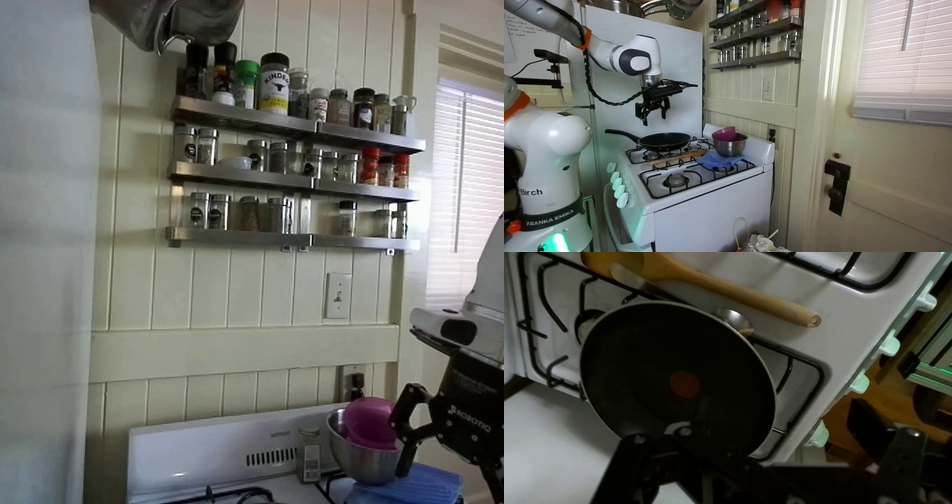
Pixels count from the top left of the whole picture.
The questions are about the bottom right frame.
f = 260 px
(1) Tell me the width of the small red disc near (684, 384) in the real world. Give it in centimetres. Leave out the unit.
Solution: 4.7
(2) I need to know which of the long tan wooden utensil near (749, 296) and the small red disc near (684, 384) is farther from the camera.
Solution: small red disc
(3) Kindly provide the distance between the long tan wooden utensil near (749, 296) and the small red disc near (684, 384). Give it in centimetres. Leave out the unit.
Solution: 15.5
